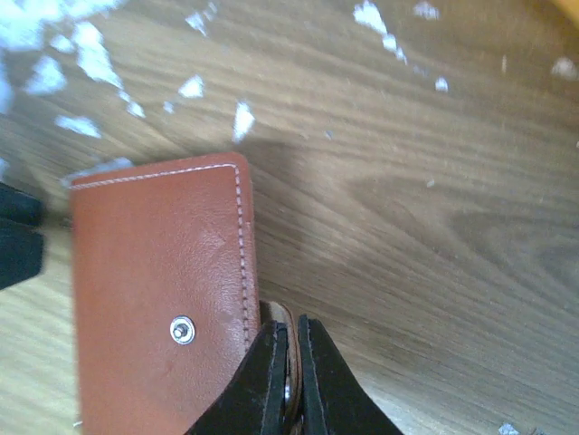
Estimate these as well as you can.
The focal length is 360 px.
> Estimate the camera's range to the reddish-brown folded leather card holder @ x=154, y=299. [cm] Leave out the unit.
11
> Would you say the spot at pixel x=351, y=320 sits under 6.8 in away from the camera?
Yes
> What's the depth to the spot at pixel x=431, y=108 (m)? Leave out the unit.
0.12
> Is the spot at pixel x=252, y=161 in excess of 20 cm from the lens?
No
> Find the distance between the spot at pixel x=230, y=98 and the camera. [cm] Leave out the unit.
13
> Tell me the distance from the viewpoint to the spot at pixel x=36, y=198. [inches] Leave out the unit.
6
